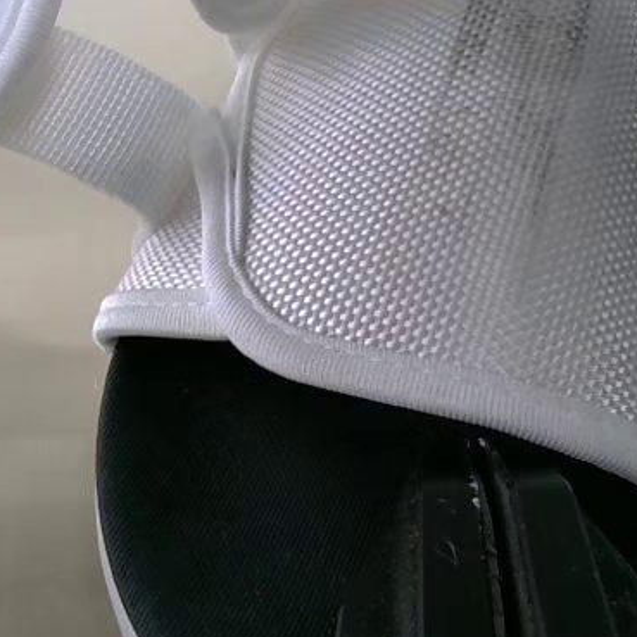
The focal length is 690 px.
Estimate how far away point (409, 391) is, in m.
0.084
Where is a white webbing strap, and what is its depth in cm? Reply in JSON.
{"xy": [92, 114], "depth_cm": 10.8}
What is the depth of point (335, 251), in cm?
9.3
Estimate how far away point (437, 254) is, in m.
0.090
